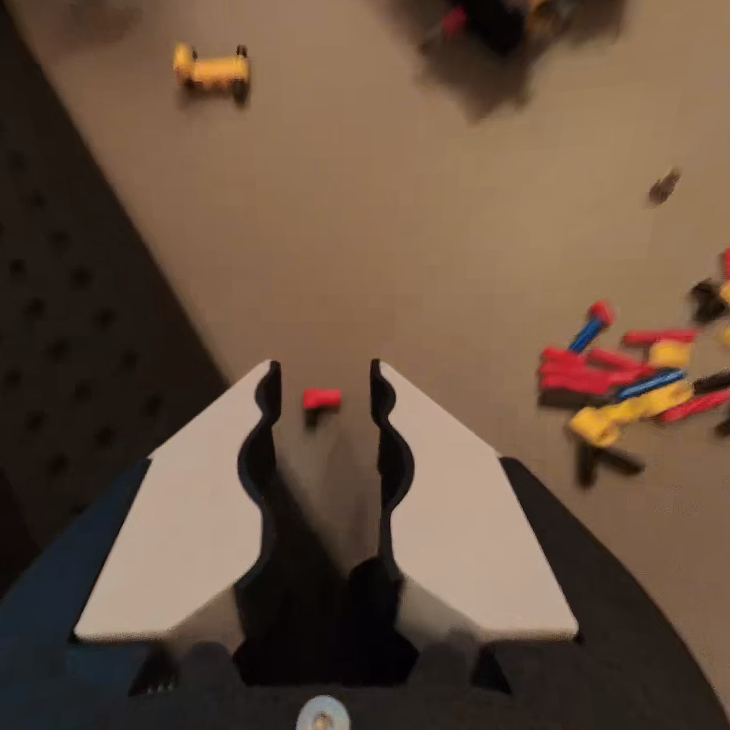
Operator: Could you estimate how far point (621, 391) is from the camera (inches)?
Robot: 7.2
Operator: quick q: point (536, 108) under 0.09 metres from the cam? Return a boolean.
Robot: false
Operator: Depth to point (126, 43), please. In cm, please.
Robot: 23.1
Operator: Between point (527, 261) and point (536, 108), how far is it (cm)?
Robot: 6.7
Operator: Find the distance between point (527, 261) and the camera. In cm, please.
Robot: 19.9
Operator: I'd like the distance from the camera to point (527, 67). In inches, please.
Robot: 8.5
